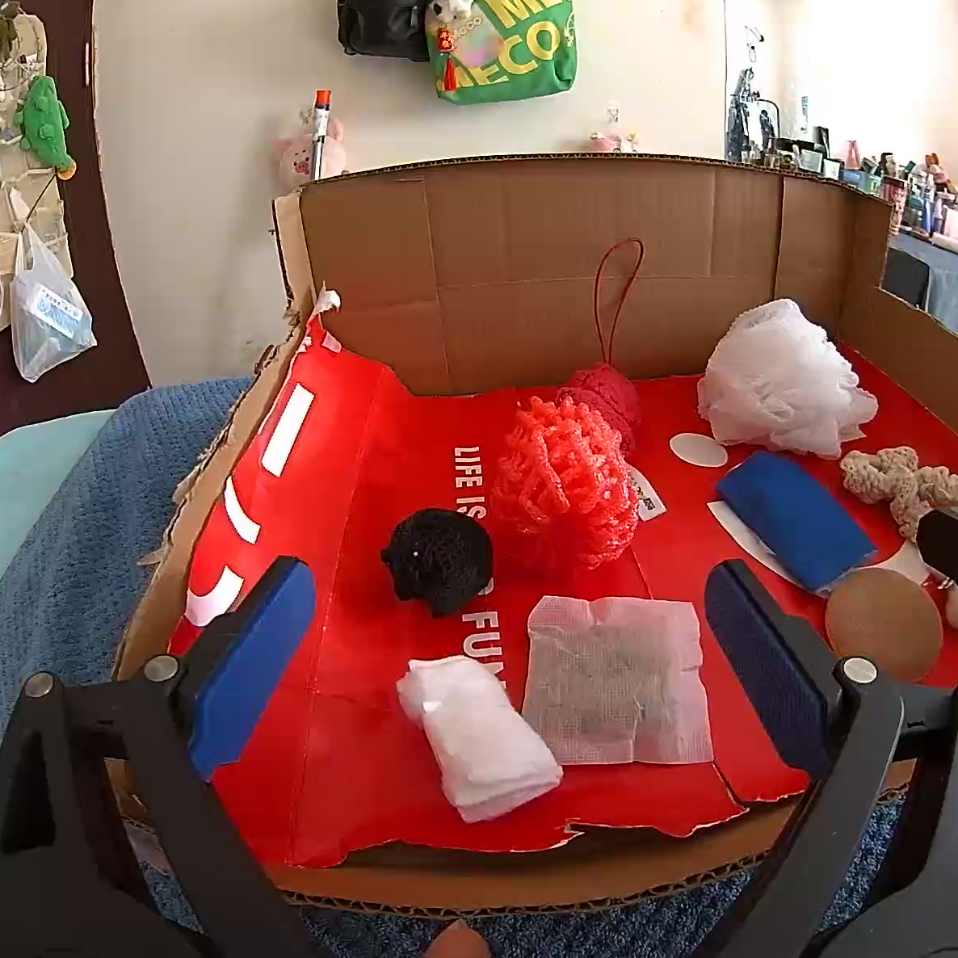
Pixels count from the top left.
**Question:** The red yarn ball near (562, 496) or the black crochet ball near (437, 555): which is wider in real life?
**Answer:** the red yarn ball

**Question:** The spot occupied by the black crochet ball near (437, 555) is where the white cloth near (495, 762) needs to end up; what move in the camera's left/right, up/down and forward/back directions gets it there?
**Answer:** left by 0.019 m; up by 0.041 m; forward by 0.051 m

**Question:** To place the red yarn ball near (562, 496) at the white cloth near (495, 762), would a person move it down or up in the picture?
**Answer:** down

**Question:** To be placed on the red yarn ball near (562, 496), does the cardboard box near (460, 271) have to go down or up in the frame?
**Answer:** down

